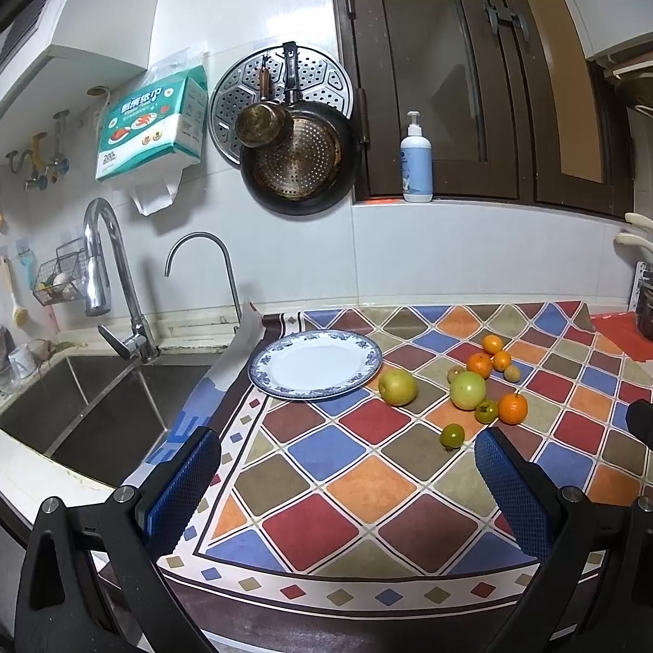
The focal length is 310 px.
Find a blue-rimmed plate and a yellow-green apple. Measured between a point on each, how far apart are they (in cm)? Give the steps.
Blue-rimmed plate: at (270, 362), depth ≈ 51.7 cm
Yellow-green apple: at (398, 387), depth ≈ 38.3 cm
Difference across the image ≈ 19.6 cm
Depth difference = 51.7 − 38.3 = 13.4 cm
Total distance = √(difference across the image² + depth difference²) = √(19.6² + 13.4²) = 23.7 cm
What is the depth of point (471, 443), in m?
0.324
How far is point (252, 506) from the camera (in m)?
0.268
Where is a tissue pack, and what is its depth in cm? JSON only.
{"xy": [149, 131], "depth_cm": 37.6}
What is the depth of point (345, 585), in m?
0.189
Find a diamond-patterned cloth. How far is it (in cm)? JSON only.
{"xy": [371, 482], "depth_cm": 29.2}
